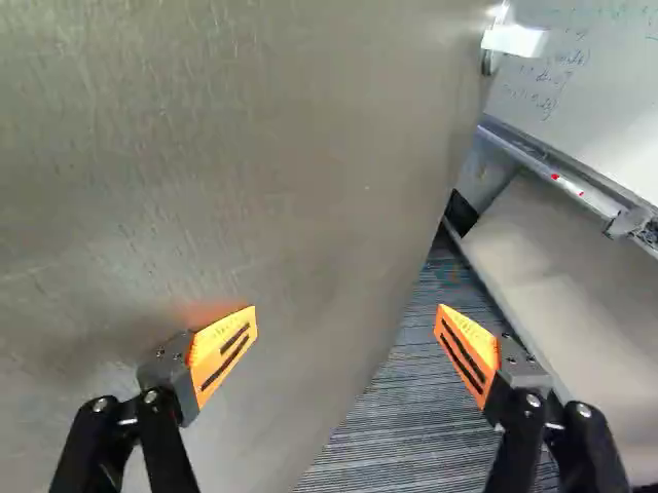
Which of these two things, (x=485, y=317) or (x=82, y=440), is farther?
(x=485, y=317)

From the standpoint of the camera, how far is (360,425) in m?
0.84

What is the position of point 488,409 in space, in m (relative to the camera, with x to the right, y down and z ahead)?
(0.074, 0.075, 0.118)

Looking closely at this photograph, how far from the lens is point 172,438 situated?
0.09m

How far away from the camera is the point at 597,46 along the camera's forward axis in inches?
26.03

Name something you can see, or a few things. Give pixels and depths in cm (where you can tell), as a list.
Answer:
- door (257, 174)
- whiteboard (606, 91): 65.6 cm

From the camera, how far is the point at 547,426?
0.10m

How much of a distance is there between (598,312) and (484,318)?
431mm

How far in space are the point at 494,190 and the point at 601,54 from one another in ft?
2.94

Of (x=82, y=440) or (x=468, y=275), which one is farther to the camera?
(x=468, y=275)

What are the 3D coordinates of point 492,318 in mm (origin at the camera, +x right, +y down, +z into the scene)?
(761, 309, 1192)

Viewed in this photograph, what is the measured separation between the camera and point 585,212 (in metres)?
0.86

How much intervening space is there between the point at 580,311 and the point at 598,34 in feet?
2.88

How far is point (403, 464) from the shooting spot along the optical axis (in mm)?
778

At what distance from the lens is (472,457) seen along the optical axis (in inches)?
31.50

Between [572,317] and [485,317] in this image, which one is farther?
[485,317]

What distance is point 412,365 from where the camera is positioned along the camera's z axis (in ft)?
3.30

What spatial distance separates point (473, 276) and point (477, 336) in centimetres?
141.9
